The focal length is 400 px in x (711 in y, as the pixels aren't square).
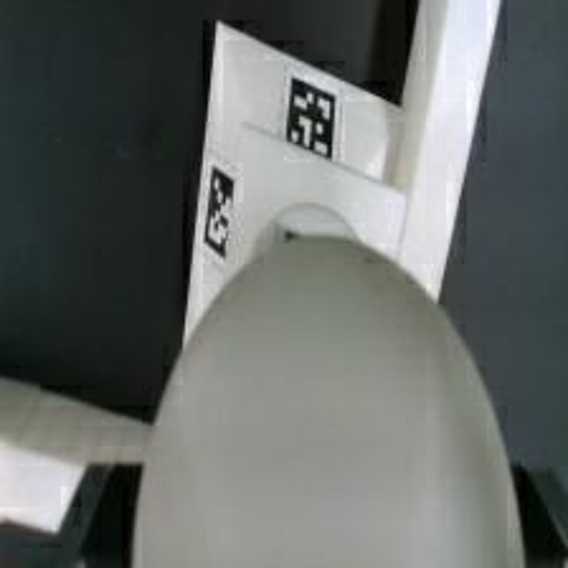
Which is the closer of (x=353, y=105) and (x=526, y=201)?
(x=353, y=105)

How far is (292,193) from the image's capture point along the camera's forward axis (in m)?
0.13

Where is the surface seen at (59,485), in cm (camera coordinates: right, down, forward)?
(-9.9, 5.0, 17.4)

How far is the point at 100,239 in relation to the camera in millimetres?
189

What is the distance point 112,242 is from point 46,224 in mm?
29

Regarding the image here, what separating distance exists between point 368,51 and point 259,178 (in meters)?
0.08

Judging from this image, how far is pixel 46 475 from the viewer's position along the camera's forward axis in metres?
0.17

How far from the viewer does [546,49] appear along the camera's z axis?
19.2 cm

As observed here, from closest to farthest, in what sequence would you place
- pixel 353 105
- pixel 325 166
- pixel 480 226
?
1. pixel 325 166
2. pixel 353 105
3. pixel 480 226

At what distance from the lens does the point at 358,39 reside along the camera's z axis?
18.4 cm

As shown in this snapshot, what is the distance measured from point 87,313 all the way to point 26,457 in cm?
4.3

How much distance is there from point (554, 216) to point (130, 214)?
0.21 metres

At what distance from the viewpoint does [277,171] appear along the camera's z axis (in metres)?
0.13

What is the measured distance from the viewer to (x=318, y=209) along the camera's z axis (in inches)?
4.97

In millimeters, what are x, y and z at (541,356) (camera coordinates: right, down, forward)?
(138, 24, 220)

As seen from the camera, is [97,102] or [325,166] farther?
[97,102]

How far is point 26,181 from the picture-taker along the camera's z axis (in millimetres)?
182
